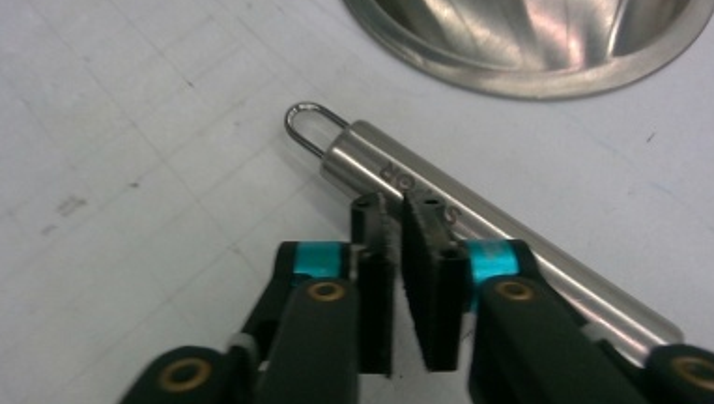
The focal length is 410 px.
pixel (537,279) distance from lens - 2.9 inches
pixel (305,186) or pixel (481,204) nearer camera - Pixel (481,204)
more distant: pixel (582,272) or pixel (419,143) - Pixel (419,143)
depth to pixel (157,109) - 5.5 inches
pixel (148,101) camera distance - 5.6 inches
